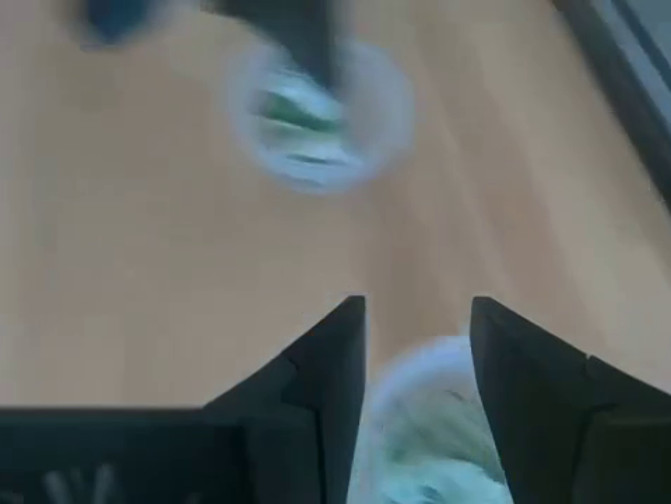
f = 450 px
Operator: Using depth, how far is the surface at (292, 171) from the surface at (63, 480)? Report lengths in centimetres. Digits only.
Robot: 22.6
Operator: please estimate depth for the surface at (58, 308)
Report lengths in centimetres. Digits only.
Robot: 25.9
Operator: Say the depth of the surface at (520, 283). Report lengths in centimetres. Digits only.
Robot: 28.7
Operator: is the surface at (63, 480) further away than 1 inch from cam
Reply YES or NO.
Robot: YES.
